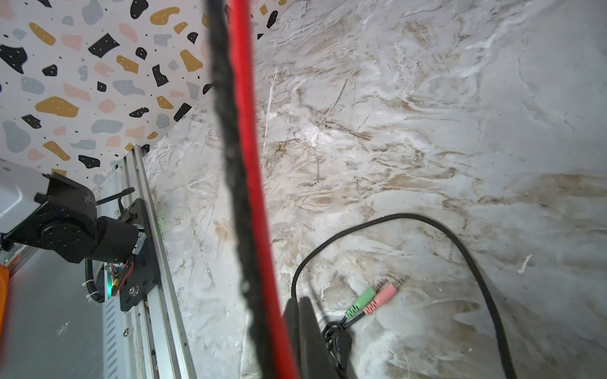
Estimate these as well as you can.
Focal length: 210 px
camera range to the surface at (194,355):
0.25 m
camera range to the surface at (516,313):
0.16 m
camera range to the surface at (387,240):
0.22 m
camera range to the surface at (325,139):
0.31 m
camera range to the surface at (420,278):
0.19 m
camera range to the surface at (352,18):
0.41 m
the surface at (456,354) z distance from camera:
0.16 m
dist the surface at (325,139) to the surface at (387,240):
0.16 m
